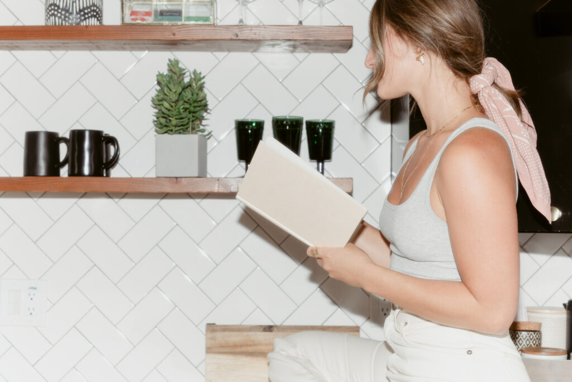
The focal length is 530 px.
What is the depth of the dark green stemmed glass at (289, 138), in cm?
138.7
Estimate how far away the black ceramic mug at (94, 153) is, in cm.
142.8
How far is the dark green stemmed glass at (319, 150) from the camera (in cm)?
140.6
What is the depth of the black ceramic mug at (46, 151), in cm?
144.5
